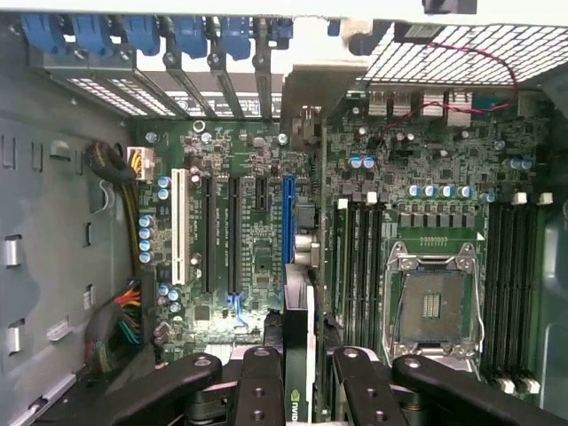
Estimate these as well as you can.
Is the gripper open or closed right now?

Closed around a card

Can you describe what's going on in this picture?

The view looks down into an open computer case with a green motherboard full of slots, connectors and a square metal-framed socket. Black robotic fingers reach in from the bottom edge, and blue plastic clips line the top left of the case.

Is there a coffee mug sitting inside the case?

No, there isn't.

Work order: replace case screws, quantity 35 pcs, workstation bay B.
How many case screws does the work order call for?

The work order calls for 35 pcs.

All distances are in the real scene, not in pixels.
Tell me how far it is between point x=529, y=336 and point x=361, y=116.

22.4 centimeters

